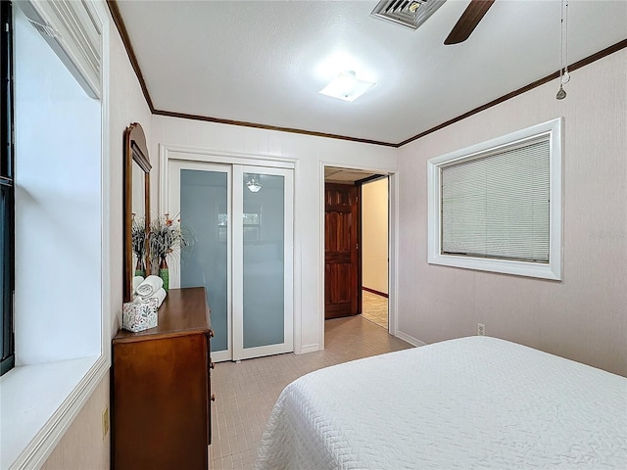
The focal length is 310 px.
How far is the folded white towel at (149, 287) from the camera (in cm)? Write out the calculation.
Opposite edges: (137, 295), (161, 278)
Physical size ≈ 17.5 cm
Size in the image = √((161 − 137)² + (295 − 278)²) = 29 px
Depth = focal length × physical size / size in the image = 310 × 17.5 / 29 = 187.1 cm
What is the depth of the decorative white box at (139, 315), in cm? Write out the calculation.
Opposite edges: (122, 315), (158, 315)
Physical size ≈ 17.7 cm
Size in the image = 158 − 122 = 36 px
Depth = focal length × physical size / size in the image = 310 × 17.7 / 36 = 152.4 cm
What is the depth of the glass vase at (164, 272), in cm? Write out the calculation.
Opposite edges: (165, 257), (166, 292)
Physical size ≈ 27.9 cm
Size in the image = √((166 − 165)² + (292 − 257)²) = 35 px
Depth = focal length × physical size / size in the image = 310 × 27.9 / 35 = 247.1 cm
